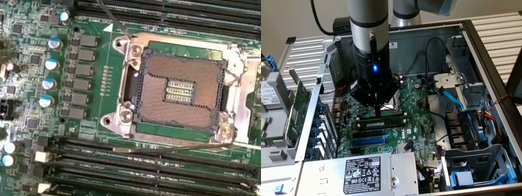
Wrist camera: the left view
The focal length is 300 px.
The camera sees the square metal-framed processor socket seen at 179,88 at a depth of 0.213 m.
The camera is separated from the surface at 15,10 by 0.215 m.
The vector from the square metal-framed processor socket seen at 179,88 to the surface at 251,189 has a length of 0.083 m.
